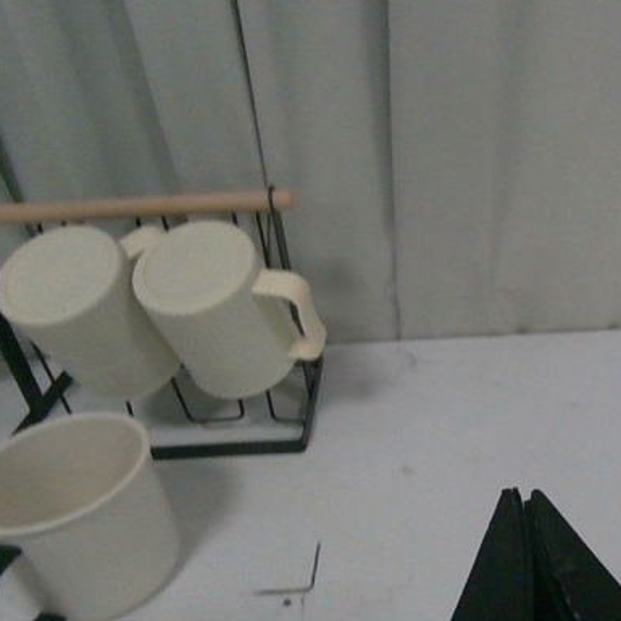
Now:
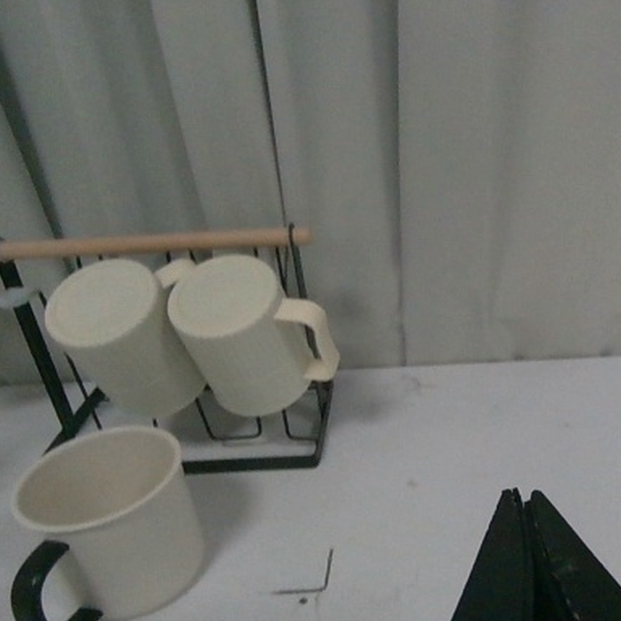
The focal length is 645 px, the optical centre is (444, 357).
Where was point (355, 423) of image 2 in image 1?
[346, 403]
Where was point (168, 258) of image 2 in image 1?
[137, 224]
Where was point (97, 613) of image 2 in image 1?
[59, 620]
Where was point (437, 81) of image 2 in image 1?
[433, 24]
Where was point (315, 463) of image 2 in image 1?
[302, 448]
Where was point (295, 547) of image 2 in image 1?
[280, 542]
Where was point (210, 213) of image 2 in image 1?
[184, 174]
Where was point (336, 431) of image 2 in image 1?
[325, 412]
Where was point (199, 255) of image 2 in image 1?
[171, 221]
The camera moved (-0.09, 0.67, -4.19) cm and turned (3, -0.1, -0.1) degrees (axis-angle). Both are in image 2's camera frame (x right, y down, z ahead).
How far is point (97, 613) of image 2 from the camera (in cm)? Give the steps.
Same point in image 1: (59, 620)
Lens distortion: small
Without the rotation = (59, 620) rotated by (-3, 0.1, 0.1) degrees = (51, 659)
Parallax in x = 51 - 97 = -46 px
Pixels from centre = 51 - 444 = -393 px
Depth = (focal length · move right - pixels from centre · move ahead) / parallax = (645 · (-0.09) - (-393) · (-4.19)) / (-46) = (-58.05 - 1646.67) / (-46) = -1704.72 / (-46) = 37.1 cm
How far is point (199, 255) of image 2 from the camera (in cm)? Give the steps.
Same point in image 1: (171, 221)
Lens distortion: small
Without the rotation = (171, 221) rotated by (-3, 0.1, 0.1) degrees = (175, 256)
Parallax in x = 175 - 199 = -24 px
Pixels from centre = 175 - 444 = -269 px
Depth = (focal length · move right - pixels from centre · move ahead) / parallax = (645 · (-0.09) - (-269) · (-4.19)) / (-24) = (-58.05 - 1127.11) / (-24) = -1185.16 / (-24) = 49.4 cm
